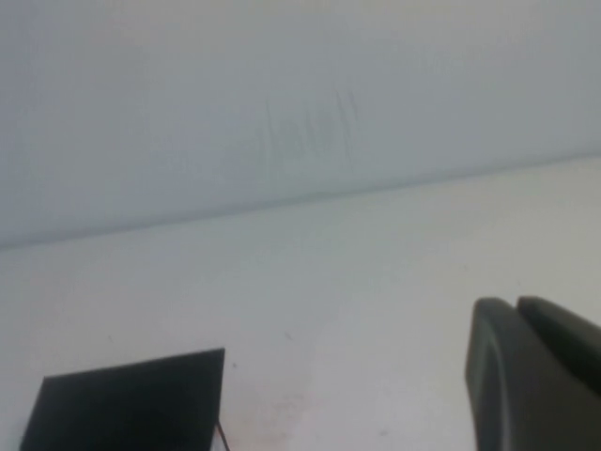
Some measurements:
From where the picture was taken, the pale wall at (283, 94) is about 72.2cm away.
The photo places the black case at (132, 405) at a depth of 46.3cm.
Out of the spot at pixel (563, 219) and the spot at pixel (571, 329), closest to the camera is the spot at pixel (571, 329).
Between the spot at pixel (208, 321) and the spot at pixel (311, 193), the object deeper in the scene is the spot at pixel (311, 193).
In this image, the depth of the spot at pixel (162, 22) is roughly 67.0cm.
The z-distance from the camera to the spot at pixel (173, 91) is 71.9cm.
